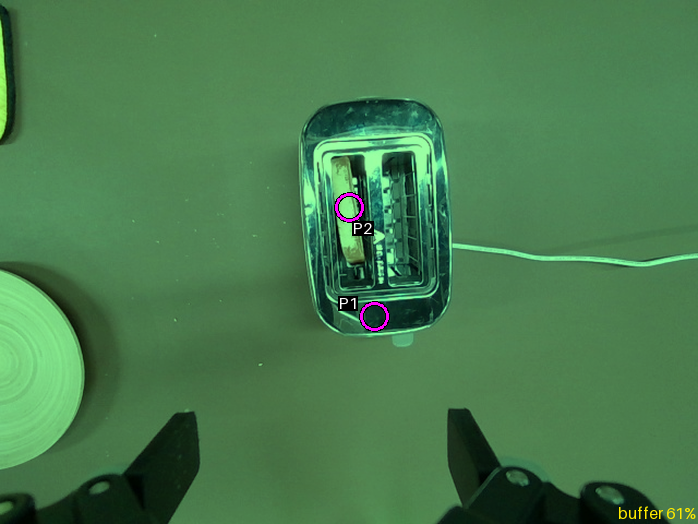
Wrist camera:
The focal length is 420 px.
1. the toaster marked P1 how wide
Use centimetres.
15.2
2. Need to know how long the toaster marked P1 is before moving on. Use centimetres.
24.4
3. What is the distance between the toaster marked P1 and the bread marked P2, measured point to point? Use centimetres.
11.8
